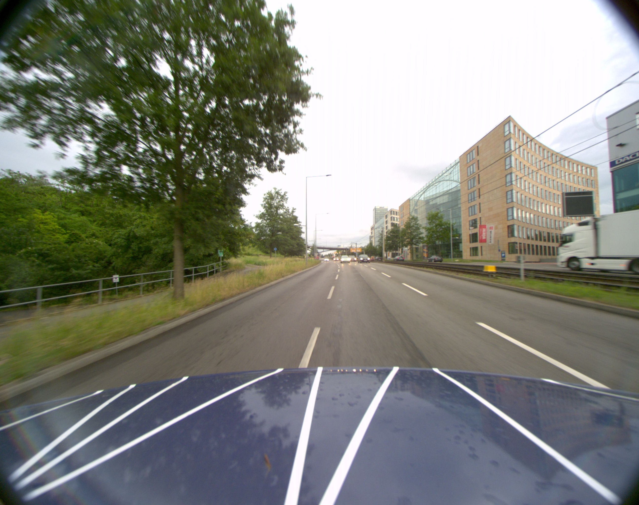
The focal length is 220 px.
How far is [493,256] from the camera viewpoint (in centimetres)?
4926

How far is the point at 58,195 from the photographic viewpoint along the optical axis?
5069 cm

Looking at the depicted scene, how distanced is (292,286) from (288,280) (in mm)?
2987

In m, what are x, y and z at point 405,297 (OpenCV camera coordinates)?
(3.03, 1.51, 8.05)

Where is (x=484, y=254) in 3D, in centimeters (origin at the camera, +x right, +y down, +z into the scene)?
(3795, -20, 5193)

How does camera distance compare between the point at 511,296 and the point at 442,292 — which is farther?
the point at 442,292

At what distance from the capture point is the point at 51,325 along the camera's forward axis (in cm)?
423

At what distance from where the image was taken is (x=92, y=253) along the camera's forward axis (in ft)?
75.5

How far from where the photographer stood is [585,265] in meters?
16.4

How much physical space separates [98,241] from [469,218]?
71.6 m

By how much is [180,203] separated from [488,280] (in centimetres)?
1309

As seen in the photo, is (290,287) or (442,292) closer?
(442,292)

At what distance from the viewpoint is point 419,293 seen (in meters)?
8.66

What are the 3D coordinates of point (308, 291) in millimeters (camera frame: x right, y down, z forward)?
(-548, 1639, 10237)

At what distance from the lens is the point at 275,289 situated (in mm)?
10896

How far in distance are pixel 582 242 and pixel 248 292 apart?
2325cm

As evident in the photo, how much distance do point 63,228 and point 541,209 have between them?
313 ft

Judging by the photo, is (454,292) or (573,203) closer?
(454,292)

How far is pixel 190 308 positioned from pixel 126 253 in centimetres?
2037

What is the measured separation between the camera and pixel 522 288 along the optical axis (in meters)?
8.02

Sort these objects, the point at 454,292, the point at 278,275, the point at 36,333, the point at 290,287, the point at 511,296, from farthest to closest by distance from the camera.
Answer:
1. the point at 278,275
2. the point at 290,287
3. the point at 454,292
4. the point at 511,296
5. the point at 36,333

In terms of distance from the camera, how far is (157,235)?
60.5 feet

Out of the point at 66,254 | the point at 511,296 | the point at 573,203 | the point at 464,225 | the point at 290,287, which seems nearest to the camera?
the point at 511,296
